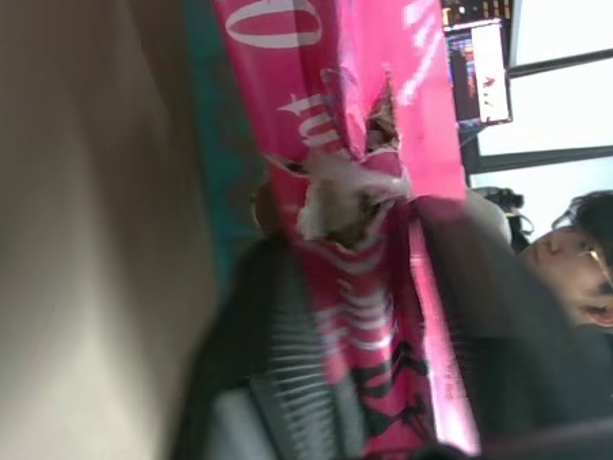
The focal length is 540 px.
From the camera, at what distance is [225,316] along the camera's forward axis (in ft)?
0.284

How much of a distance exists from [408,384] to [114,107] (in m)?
0.080

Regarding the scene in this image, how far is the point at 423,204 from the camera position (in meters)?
0.092

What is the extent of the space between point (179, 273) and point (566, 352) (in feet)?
0.317

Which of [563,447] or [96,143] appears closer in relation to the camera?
[563,447]

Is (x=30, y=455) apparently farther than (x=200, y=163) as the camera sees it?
No

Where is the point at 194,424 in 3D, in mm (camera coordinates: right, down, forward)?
(-15, 26, 74)

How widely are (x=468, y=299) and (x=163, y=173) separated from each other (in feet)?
0.266

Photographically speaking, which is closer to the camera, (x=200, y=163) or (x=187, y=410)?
(x=187, y=410)

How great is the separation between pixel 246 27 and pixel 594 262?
0.803 metres

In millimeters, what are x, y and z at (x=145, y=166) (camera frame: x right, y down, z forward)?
(-36, -15, 121)

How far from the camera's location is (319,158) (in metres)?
0.085

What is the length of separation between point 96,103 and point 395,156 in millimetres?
57

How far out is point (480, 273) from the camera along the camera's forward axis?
0.257 feet

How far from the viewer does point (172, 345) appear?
137mm

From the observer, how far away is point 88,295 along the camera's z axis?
0.103m

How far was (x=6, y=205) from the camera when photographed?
0.081 metres

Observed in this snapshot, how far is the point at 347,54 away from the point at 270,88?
0.043ft

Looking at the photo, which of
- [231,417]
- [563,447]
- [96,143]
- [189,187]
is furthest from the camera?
[189,187]

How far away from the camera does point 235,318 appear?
0.086 meters

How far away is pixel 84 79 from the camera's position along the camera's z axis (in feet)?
0.316

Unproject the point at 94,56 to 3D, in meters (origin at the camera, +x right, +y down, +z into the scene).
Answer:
(-0.040, -0.032, 0.098)

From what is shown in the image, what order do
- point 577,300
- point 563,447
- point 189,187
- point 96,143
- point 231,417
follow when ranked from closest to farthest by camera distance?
point 563,447 → point 231,417 → point 96,143 → point 189,187 → point 577,300
